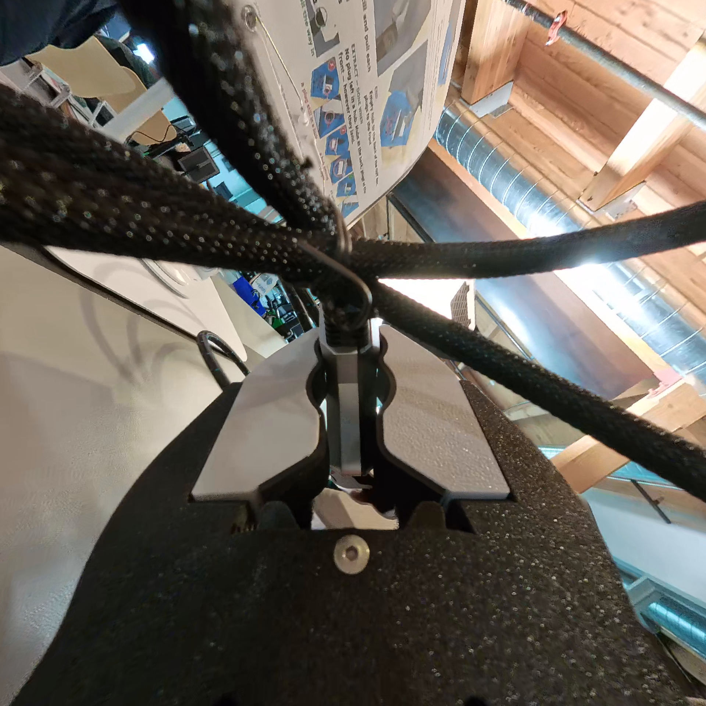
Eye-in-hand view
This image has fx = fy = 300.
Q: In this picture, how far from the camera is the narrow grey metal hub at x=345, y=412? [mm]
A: The depth is 99 millimeters.
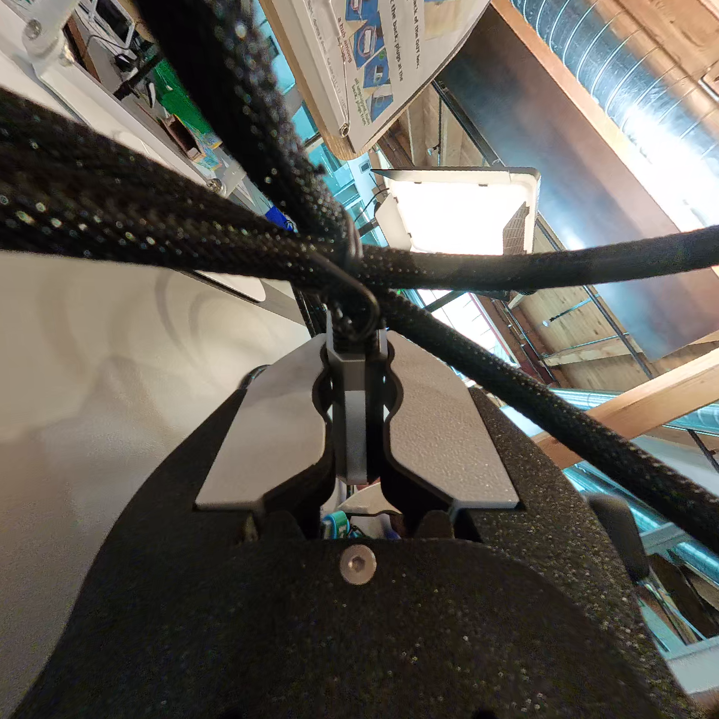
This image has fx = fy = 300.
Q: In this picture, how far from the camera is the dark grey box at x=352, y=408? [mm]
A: The depth is 96 millimeters.
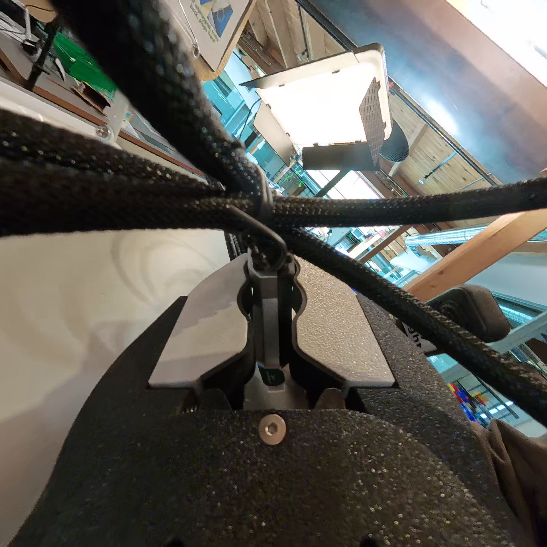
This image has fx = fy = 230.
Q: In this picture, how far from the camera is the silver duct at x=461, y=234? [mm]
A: The depth is 3377 millimeters.
